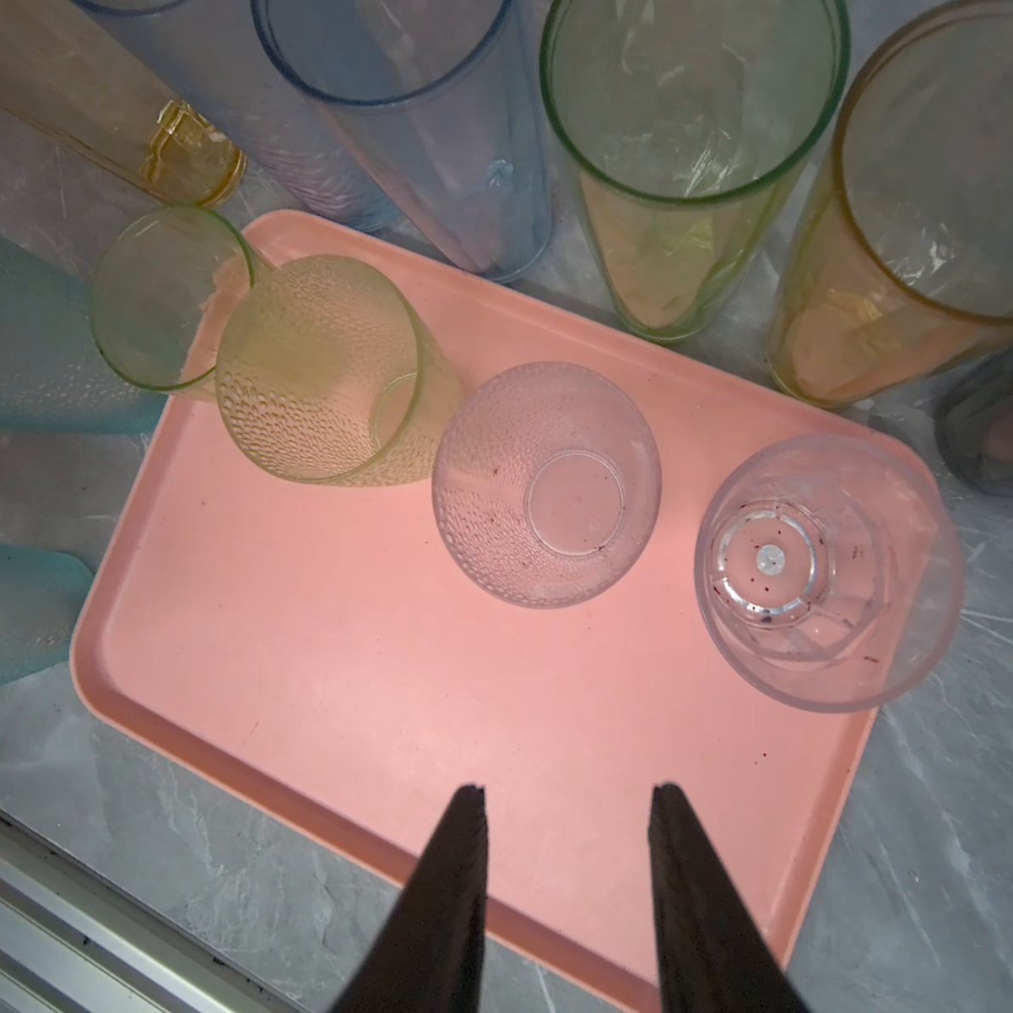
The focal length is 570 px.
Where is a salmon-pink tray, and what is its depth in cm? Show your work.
Position in the image: (289, 641)
Endpoints: (139, 476), (858, 762)
Size in the image = sqrt((858 - 139)**2 + (762 - 476)**2) = 774 px
Actual size ~ 38.7 cm
Depth = focal length * actual size / size in the image = 570 * 38.7 / 774 = 28.5 cm
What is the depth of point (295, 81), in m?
0.166
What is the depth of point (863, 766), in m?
0.264
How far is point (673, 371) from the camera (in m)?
0.284
